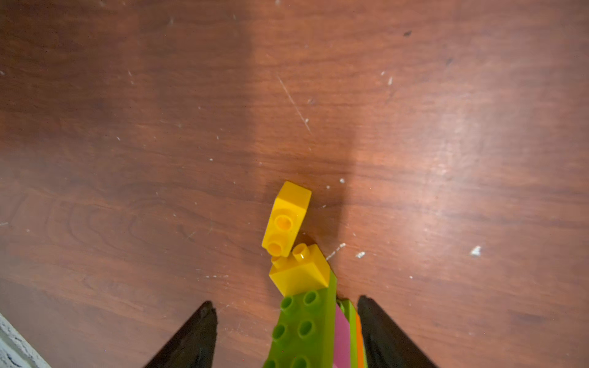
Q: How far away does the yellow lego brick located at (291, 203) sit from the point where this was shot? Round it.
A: About 10cm from the camera.
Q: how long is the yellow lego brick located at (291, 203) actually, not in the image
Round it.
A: I'd say 4cm.
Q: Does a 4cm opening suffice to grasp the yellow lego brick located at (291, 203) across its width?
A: Yes.
